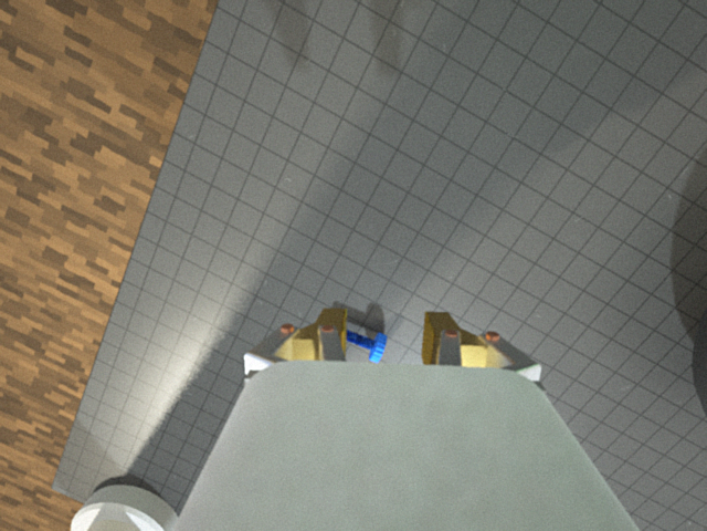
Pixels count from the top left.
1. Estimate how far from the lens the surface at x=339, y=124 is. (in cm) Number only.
22.3
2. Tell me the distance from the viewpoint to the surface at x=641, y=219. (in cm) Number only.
22.6
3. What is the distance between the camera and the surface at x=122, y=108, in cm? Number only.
82.5
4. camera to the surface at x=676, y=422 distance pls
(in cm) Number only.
26.6
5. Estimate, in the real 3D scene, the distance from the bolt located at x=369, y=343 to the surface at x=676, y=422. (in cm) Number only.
22.4
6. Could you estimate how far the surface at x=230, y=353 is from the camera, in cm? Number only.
27.8
